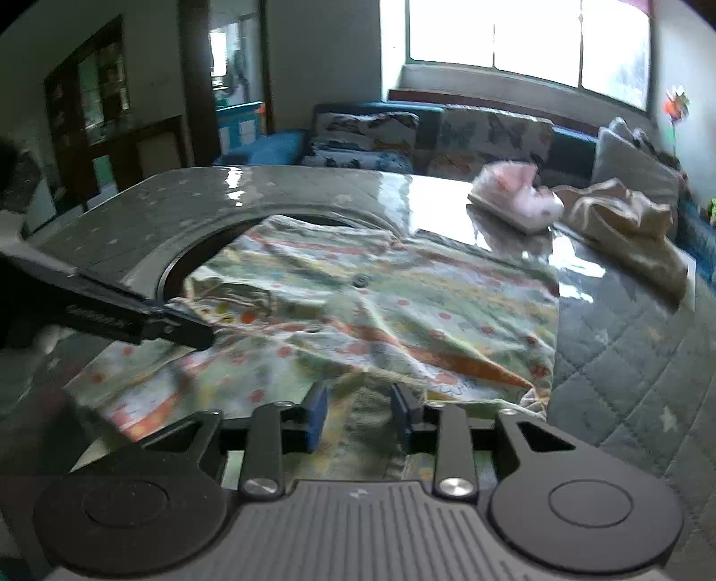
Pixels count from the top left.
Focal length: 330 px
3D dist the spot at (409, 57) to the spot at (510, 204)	2.510 m.
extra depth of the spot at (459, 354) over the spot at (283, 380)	0.029 m.
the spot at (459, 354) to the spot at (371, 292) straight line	0.097 m.
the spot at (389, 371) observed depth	0.202 m.
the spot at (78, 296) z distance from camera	0.112 m.
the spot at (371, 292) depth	0.277 m.
